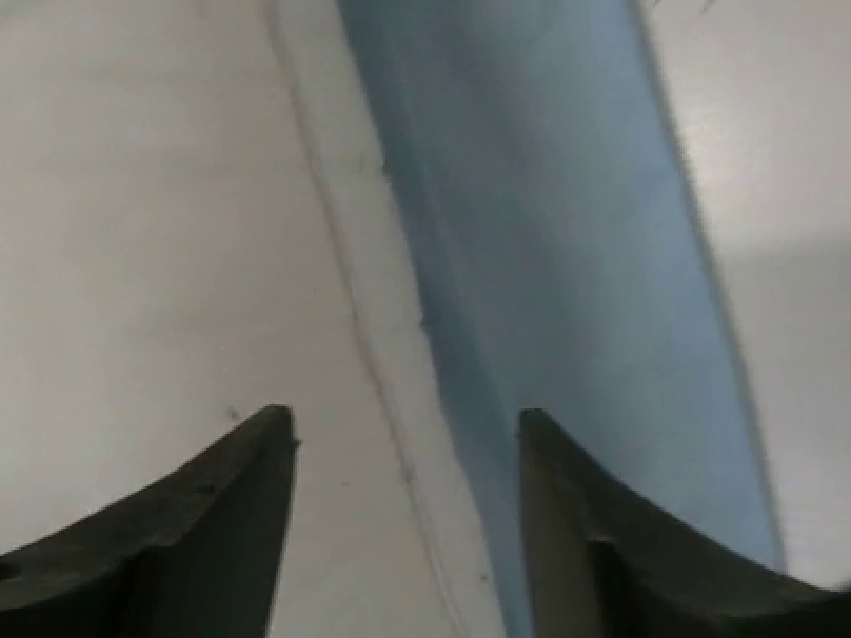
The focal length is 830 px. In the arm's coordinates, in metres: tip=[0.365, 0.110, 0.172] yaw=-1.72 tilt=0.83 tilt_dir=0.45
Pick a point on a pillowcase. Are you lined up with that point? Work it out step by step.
Pillowcase: at (523, 175)
Going straight down, the gripper lands at: (662, 289)
Offset right in the image ≈ -0.051 m
Offset up in the image ≈ 0.037 m
Image right, in the arm's axes = (cos(yaw), sin(yaw)) = (cos(-1.72), sin(-1.72)) = (-0.149, -0.989)
Image up, in the arm's axes = (-sin(yaw), cos(yaw)) = (0.989, -0.149)
Move = offset right * image right + offset up * image up = -0.051 * (-0.149, -0.989) + 0.037 * (0.989, -0.149) = (0.044, 0.045) m
New position = tip + move = (0.365, 0.110) + (0.044, 0.045) = (0.409, 0.155) m
Distance to move = sqrt(0.044^2 + 0.045^2) = 0.063 m
Lined up (within 0.02 m)? 0.063 >= 0.02, so no
